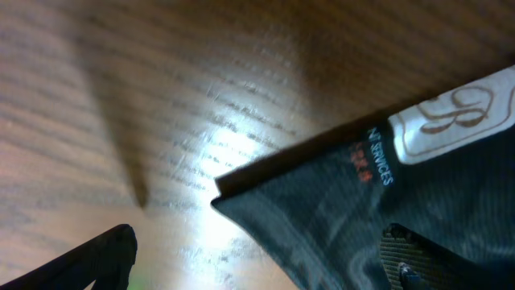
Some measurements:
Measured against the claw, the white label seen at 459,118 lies right.
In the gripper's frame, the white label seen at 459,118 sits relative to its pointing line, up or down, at 4.4 cm up.
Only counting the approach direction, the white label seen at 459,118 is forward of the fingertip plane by 0.6 cm.
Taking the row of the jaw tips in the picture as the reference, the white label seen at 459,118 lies above it.
